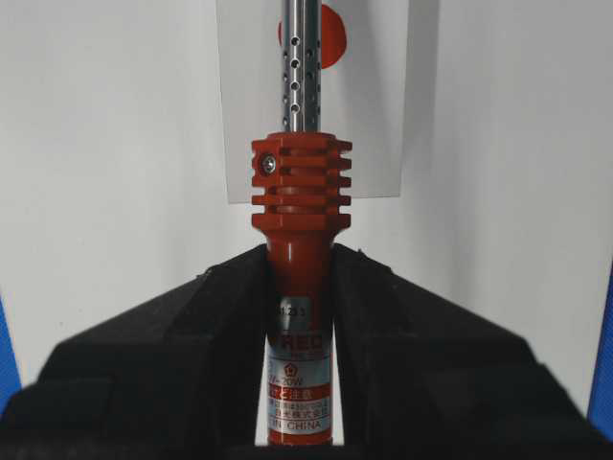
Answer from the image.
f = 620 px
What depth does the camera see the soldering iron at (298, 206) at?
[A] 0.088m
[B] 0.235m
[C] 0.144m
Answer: [C]
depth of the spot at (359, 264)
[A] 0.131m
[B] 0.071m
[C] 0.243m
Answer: [A]
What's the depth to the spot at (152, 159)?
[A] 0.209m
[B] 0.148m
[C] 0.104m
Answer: [A]
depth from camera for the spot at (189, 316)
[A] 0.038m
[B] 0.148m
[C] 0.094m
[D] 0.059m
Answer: [C]
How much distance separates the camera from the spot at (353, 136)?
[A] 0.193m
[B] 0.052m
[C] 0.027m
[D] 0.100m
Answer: [A]
